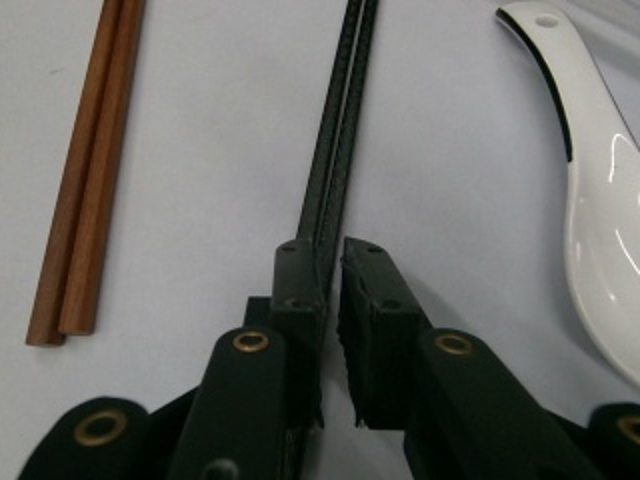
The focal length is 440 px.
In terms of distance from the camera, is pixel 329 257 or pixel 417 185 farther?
pixel 417 185

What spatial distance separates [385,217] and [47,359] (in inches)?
3.91

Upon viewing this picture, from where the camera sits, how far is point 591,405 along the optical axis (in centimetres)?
10.4

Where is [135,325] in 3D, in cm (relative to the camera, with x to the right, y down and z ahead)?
(-5.0, 2.3, 11.3)

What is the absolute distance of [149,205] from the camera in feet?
0.416

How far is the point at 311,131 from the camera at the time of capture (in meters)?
0.135

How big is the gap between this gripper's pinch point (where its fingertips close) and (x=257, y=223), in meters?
0.023

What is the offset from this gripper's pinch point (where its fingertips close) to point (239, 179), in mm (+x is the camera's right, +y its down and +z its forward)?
(-24, -25, 16)

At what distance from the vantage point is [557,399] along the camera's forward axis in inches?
4.12

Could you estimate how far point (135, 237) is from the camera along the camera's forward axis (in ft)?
0.403

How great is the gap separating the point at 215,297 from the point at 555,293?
0.087m

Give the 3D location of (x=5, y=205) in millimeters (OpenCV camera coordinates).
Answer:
(-99, -11, 128)

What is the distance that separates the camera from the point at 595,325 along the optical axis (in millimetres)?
109

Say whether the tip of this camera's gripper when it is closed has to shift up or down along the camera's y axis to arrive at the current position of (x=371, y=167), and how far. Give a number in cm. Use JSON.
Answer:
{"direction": "up", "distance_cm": 2.8}

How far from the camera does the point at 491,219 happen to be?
0.122 m

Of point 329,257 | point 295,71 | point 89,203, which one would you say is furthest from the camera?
point 295,71

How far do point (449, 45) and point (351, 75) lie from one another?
3.4cm

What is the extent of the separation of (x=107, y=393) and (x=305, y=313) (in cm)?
6.7

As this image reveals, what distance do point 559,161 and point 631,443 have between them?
94 mm

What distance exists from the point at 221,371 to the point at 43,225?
98mm

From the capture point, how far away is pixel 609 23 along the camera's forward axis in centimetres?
15.2

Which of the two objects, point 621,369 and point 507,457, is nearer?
point 507,457

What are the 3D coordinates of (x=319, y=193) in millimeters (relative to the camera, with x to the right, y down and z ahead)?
(0, -13, 118)

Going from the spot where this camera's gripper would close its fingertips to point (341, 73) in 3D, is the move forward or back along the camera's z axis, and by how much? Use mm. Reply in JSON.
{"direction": "forward", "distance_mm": 29}

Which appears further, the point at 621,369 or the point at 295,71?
the point at 295,71

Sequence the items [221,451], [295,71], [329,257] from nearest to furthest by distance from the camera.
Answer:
[221,451], [329,257], [295,71]

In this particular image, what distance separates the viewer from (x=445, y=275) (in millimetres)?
116
